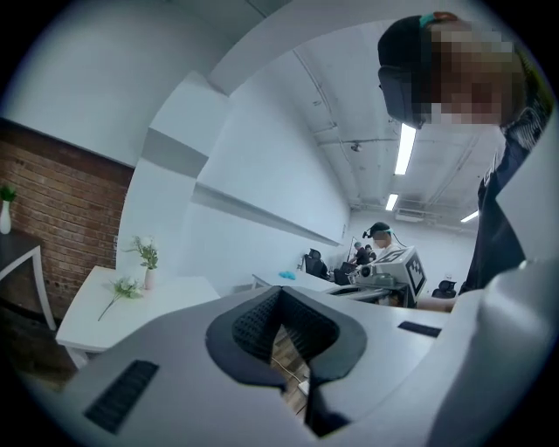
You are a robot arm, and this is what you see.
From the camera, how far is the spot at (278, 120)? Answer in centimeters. 140.1
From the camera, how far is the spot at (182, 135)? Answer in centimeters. 58.6
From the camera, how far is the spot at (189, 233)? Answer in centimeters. 100.9
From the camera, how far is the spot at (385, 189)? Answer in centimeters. 329.1
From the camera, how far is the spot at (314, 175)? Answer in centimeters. 225.9
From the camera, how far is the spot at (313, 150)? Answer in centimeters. 214.0
